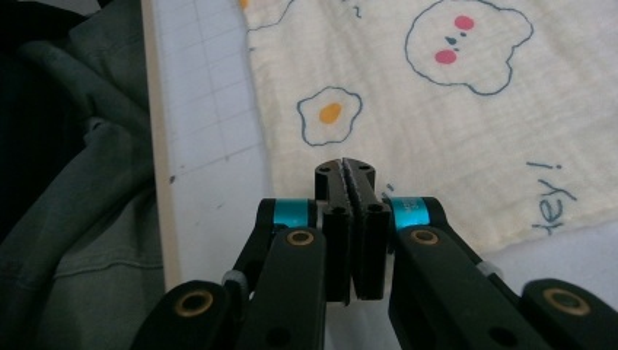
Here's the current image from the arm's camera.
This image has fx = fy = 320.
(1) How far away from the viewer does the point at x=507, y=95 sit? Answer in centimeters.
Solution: 12.5cm
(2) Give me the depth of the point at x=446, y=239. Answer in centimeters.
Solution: 6.9cm
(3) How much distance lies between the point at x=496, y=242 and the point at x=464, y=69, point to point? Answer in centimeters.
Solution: 7.5cm
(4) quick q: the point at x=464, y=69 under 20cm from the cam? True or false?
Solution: True
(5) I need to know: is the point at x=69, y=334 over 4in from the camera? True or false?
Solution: True
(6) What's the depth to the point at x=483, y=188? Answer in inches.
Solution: 4.4in
